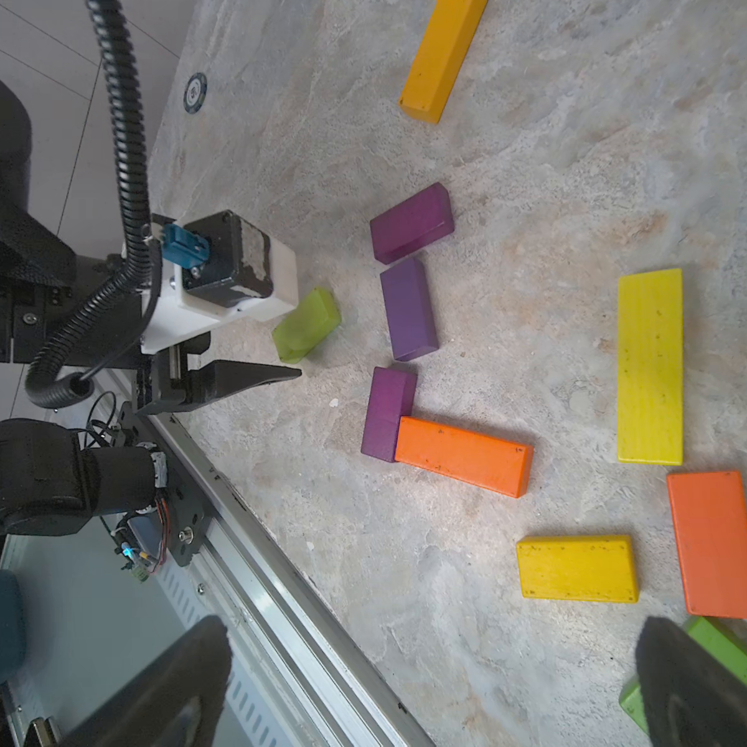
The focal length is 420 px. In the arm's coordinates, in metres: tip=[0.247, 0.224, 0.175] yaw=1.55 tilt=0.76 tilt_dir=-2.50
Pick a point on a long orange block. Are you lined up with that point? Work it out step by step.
Long orange block: at (481, 460)
Where the gripper would land if it went straight down: (584, 523)
Error right in the image ≈ -0.057 m
Error up in the image ≈ 0.032 m
Image right, in the arm's axes = (cos(yaw), sin(yaw)) = (cos(1.55), sin(1.55)) = (0.021, 1.000)
Image up, in the arm's axes = (-sin(yaw), cos(yaw)) = (-1.000, 0.021)
Move = error right × image right + error up × image up = -0.057 × (0.021, 1.000) + 0.032 × (-1.000, 0.021) = (-0.033, -0.056) m
Goal = tip + move = (0.247, 0.224) + (-0.033, -0.056) = (0.214, 0.168) m
Distance to move = √((-0.033)² + (-0.056)²) = 0.065 m
Lined up (within 0.02 m)? 0.065 ≥ 0.02, so no
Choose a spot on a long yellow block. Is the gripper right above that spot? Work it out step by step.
Long yellow block: at (452, 24)
Where the gripper would land if it went straight down: (584, 523)
Error right in the image ≈ -0.069 m
Error up in the image ≈ 0.303 m
Image right, in the arm's axes = (cos(yaw), sin(yaw)) = (cos(1.55), sin(1.55)) = (0.021, 1.000)
Image up, in the arm's axes = (-sin(yaw), cos(yaw)) = (-1.000, 0.021)
Move = error right × image right + error up × image up = -0.069 × (0.021, 1.000) + 0.303 × (-1.000, 0.021) = (-0.304, -0.063) m
Goal = tip + move = (0.247, 0.224) + (-0.304, -0.063) = (-0.057, 0.161) m
Distance to move = √((-0.304)² + (-0.063)²) = 0.310 m
Lined up (within 0.02 m)? 0.310 ≥ 0.02, so no
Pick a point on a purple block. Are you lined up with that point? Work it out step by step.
Purple block: at (419, 221)
Where the gripper would land if it went straight down: (584, 523)
Error right in the image ≈ -0.100 m
Error up in the image ≈ 0.184 m
Image right, in the arm's axes = (cos(yaw), sin(yaw)) = (cos(1.55), sin(1.55)) = (0.021, 1.000)
Image up, in the arm's axes = (-sin(yaw), cos(yaw)) = (-1.000, 0.021)
Move = error right × image right + error up × image up = -0.100 × (0.021, 1.000) + 0.184 × (-1.000, 0.021) = (-0.186, -0.096) m
Goal = tip + move = (0.247, 0.224) + (-0.186, -0.096) = (0.061, 0.128) m
Distance to move = √((-0.186)² + (-0.096)²) = 0.209 m
Lined up (within 0.02 m)? 0.209 ≥ 0.02, so no
